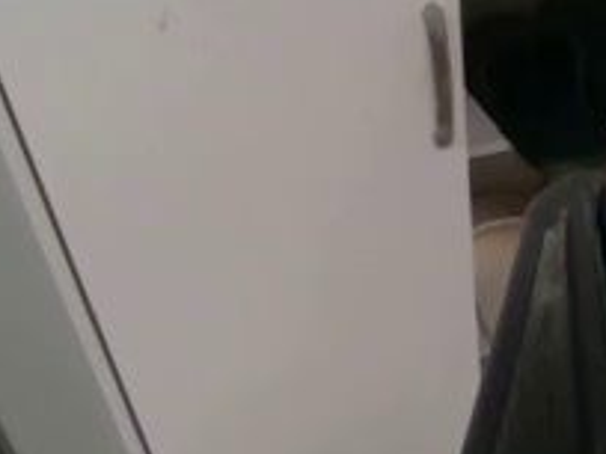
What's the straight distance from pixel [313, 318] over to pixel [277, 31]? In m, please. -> 0.209 m
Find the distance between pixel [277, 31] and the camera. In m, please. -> 0.540 m
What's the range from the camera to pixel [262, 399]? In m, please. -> 0.705 m
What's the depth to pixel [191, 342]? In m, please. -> 0.662 m
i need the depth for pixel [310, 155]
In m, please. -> 0.591 m
